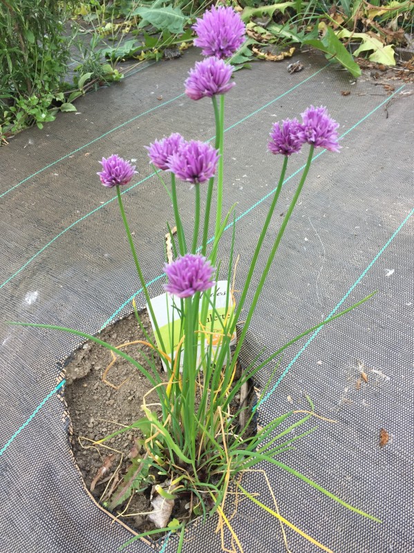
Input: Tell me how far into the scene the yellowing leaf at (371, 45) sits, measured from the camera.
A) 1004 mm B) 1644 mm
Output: A
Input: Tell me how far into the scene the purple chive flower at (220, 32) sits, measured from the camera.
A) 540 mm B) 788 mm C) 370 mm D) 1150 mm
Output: C
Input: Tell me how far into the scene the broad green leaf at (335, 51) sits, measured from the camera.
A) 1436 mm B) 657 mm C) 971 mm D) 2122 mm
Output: C
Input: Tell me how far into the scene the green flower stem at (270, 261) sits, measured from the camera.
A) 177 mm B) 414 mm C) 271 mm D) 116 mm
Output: B
